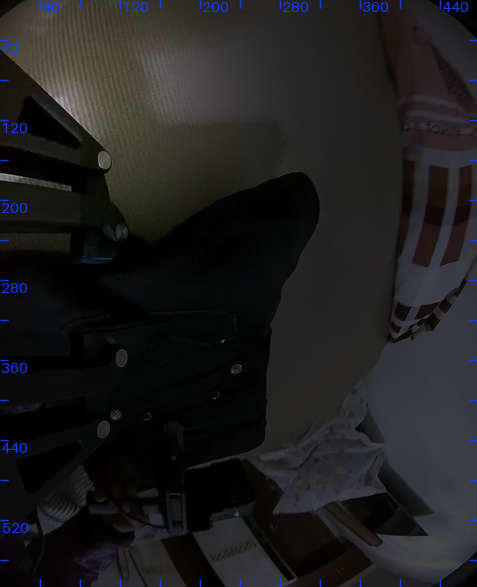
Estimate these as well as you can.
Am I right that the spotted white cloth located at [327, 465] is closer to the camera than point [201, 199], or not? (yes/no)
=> No
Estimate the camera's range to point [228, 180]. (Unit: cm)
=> 16.6
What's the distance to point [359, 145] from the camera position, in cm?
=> 20.3
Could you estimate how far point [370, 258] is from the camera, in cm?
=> 30.8
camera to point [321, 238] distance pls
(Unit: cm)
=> 24.1
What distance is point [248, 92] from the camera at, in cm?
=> 13.5
